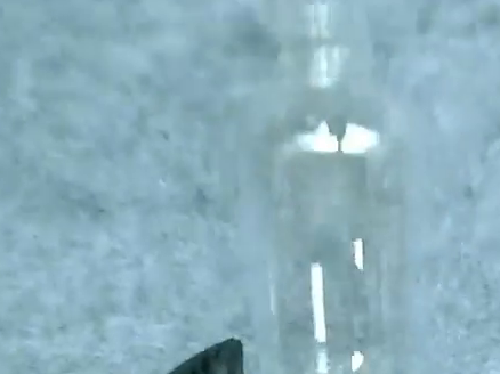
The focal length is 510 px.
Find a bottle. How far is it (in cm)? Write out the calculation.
Position in the image: (321, 183)
Edges: (244, 246), (404, 241)
Size in the image = sqrt((404 - 244)**2 + (246 - 241)**2) = 160 px
Physical size ~ 4.5 cm
Depth = focal length * physical size / size in the image = 510 * 4.5 / 160 = 14.3 cm
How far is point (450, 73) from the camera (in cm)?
12.8
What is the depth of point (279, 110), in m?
0.130
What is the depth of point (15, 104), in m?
0.130
